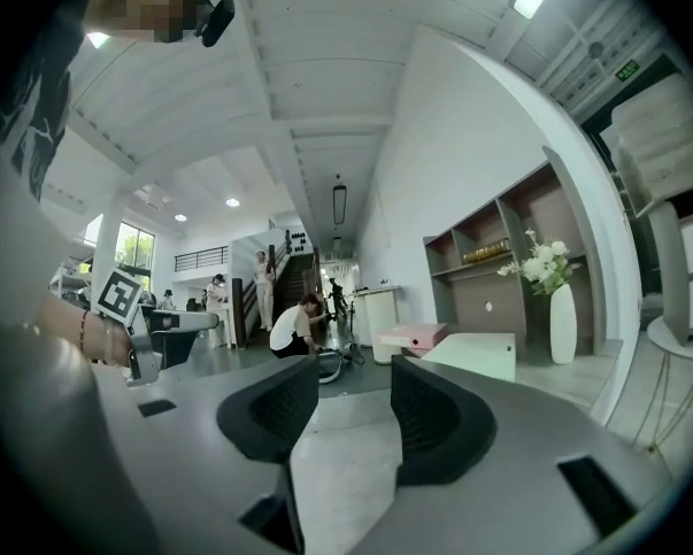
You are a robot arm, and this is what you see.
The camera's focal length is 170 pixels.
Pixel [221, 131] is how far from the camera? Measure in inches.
48.2
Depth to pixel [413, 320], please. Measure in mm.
1731
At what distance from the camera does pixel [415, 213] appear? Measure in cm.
139.5
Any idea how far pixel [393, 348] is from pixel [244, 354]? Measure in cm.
234.8
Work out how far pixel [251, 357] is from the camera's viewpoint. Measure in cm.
231.2
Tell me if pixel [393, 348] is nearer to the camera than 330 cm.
Yes.
